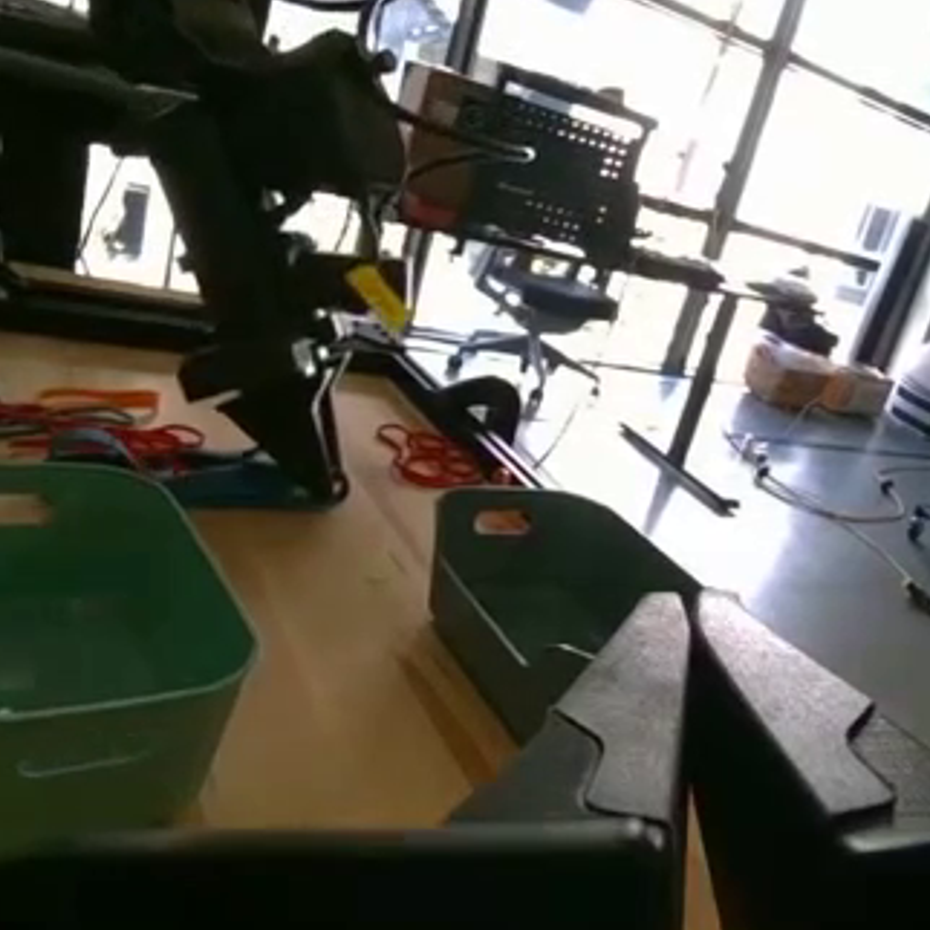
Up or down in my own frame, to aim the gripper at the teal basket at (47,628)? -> down
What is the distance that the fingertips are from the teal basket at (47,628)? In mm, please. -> 343
